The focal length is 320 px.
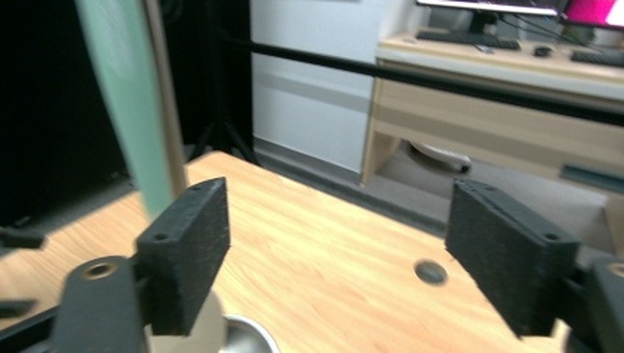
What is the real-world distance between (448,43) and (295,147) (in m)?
0.96

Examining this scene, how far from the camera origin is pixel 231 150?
1.75m

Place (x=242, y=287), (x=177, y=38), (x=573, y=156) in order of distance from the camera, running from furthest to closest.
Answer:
(x=177, y=38), (x=573, y=156), (x=242, y=287)

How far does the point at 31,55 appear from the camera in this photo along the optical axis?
115.8 centimetres

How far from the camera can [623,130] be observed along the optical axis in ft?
3.58

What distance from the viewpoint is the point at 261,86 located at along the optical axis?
6.001 feet

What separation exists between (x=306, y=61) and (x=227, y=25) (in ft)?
1.79

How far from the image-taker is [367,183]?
5.838ft

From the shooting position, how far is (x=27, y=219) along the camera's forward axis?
1.34m

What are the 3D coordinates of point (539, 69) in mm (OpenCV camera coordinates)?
(792, -370, 1102)

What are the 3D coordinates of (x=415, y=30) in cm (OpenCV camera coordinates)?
(55.4, -77.6, 169.0)

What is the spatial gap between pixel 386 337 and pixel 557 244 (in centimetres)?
39.0

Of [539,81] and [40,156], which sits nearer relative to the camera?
[539,81]

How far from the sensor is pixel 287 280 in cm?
47.1

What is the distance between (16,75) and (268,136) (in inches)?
45.65

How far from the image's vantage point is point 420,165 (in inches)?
77.83

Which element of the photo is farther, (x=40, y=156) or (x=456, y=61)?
(x=40, y=156)

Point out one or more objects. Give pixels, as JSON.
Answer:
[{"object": "spatula handle", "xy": [125, 96]}, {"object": "pole", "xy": [167, 96]}]
